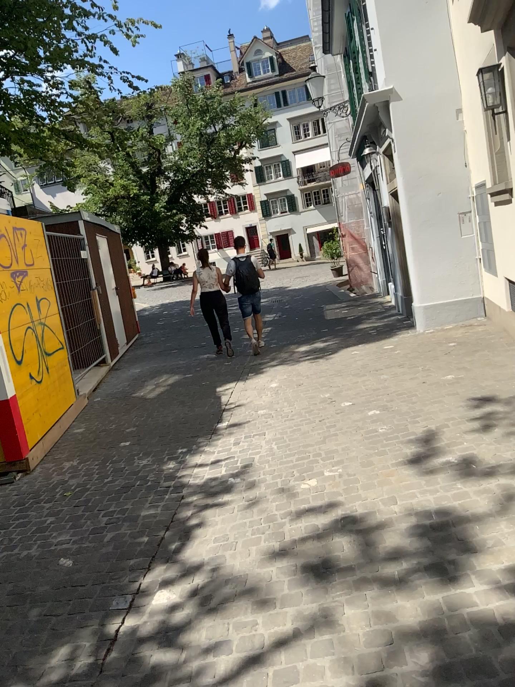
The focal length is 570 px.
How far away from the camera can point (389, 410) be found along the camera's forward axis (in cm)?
431

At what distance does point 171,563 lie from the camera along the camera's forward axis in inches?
112

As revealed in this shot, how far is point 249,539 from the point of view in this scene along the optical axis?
115 inches

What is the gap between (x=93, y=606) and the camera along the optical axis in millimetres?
2619

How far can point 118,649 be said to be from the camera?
2289 millimetres

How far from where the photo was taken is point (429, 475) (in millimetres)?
3105

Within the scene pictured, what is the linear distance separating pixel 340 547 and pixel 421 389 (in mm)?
2260

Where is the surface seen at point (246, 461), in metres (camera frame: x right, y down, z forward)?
(-0.08, 0.85, 4.05)

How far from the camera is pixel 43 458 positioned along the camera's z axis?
15.9 feet

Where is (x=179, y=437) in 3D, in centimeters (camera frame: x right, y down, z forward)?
(-67, 82, 491)

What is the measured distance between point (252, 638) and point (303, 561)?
1.66 feet

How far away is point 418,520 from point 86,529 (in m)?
1.95

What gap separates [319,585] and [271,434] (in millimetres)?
2149

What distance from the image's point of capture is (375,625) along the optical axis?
6.76 ft

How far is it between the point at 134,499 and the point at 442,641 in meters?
2.33

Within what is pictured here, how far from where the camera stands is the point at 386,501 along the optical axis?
2936 millimetres

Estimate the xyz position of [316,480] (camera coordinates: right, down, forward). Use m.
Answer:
(0.35, 0.83, 3.43)
